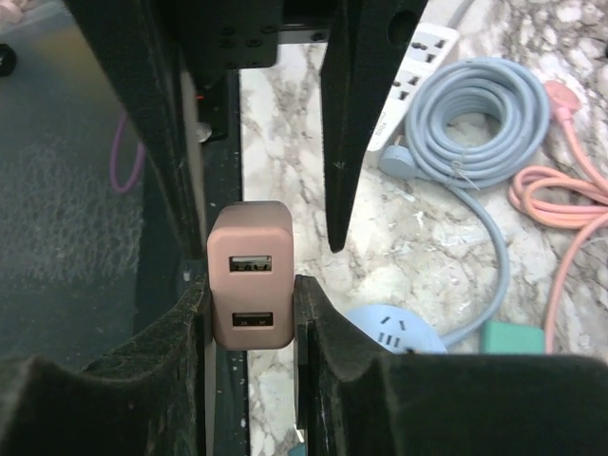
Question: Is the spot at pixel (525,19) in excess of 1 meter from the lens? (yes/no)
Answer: no

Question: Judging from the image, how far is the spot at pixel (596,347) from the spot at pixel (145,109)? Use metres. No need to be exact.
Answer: It's about 0.36 meters.

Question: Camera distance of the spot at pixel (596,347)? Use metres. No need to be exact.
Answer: Close to 0.32 meters.

